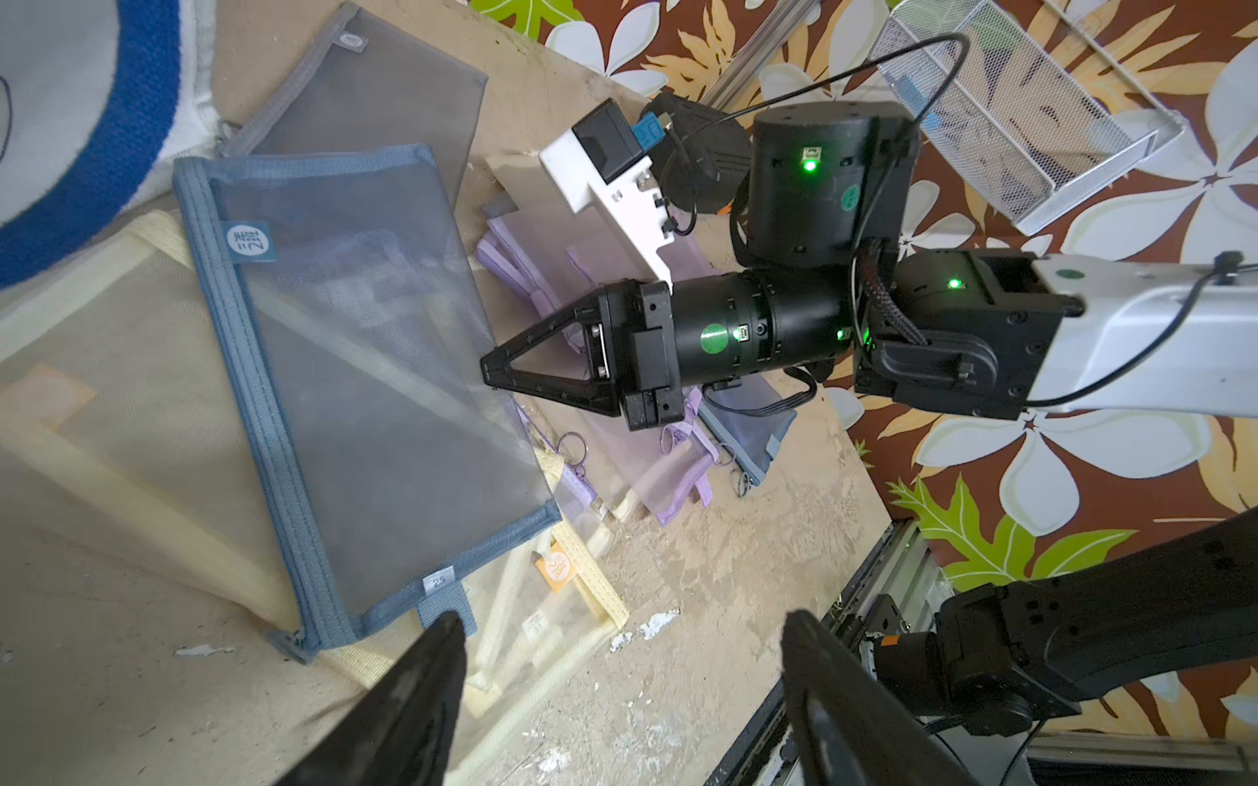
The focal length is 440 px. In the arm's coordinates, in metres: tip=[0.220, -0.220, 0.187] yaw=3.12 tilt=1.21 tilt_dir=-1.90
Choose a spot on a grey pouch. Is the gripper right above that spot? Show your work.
Grey pouch: at (373, 91)
Spot straight below the gripper: (394, 689)
Offset right in the picture: about -0.128 m
Offset up in the picture: about 0.364 m
Picture right, in the arm's axes = (cos(yaw), sin(yaw)) = (cos(3.12), sin(3.12)) = (-1.000, 0.022)
Picture up, in the arm's axes = (-sin(yaw), cos(yaw)) = (-0.022, -1.000)
Move = offset right * picture right + offset up * picture up = -0.128 * (-1.000, 0.022) + 0.364 * (-0.022, -1.000) = (0.120, -0.367) m
Goal = tip + move = (0.220, -0.220) + (0.120, -0.367) = (0.340, -0.587) m
Distance to move = sqrt(0.120^2 + (-0.367)^2) = 0.386 m
Lined up (within 0.02 m)? 0.386 >= 0.02, so no
